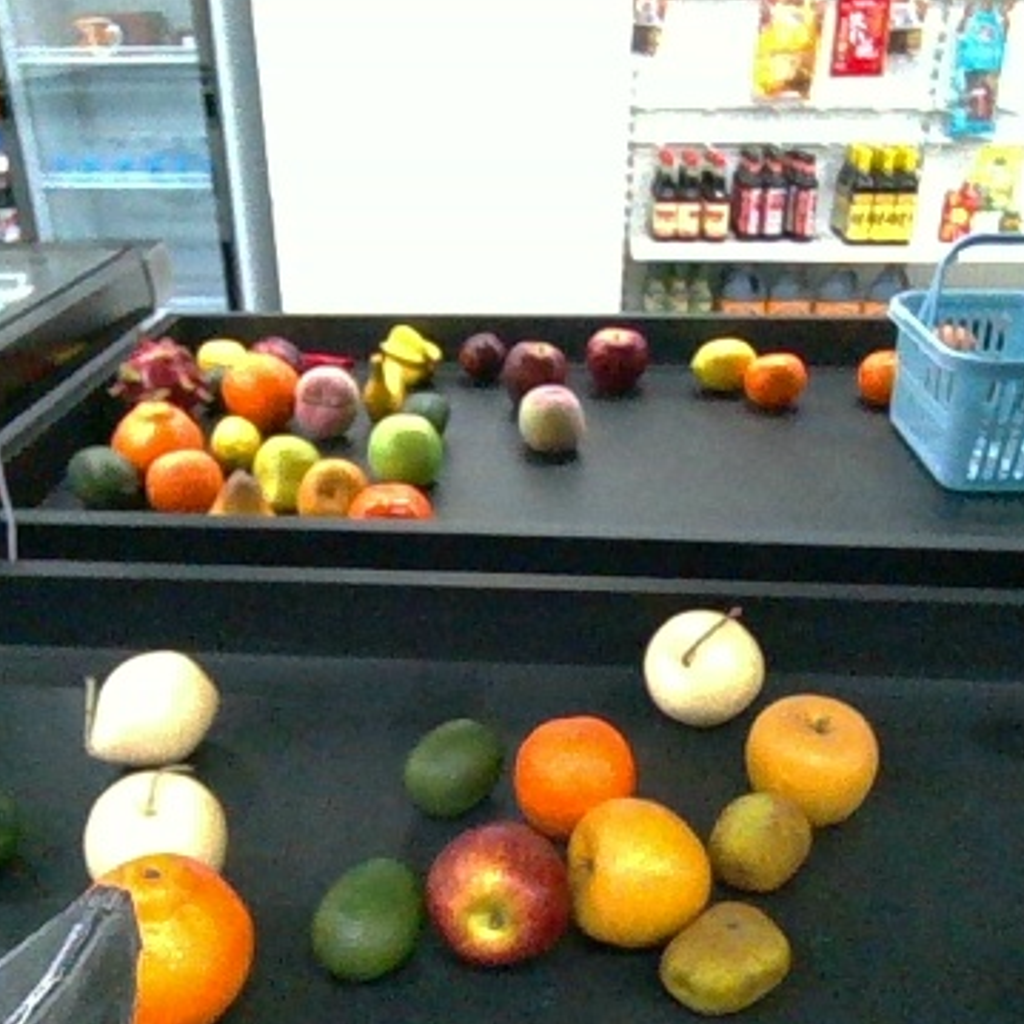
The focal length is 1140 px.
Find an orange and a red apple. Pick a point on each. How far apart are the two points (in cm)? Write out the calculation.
Orange: pixel (577, 771), depth ≈ 72.6 cm
Red apple: pixel (497, 891), depth ≈ 63.0 cm
Gap in the image plane ≈ 7.8 cm
Depth gap = 72.6 − 63.0 = 9.6 cm
Straight-line distance = √(gap in the image plane² + depth gap²) = √(7.8² + 9.6²) = 12.4 cm
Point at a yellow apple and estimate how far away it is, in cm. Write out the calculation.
Location: (811, 754)
Opposite edges: (755, 718), (872, 789)
Span in pixels = √((872 − 755)² + (789 − 718)²) = 137 px
Actual span ≈ 9.0 cm
Distance from the camera = focal length × actual span ÷ span in pixels = 1140 × 9.0 ÷ 137 = 74.9 cm
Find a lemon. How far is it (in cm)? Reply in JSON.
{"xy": [723, 366], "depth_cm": 156.3}
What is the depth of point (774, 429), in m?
1.449
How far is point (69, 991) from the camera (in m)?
0.085
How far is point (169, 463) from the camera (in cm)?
119.4
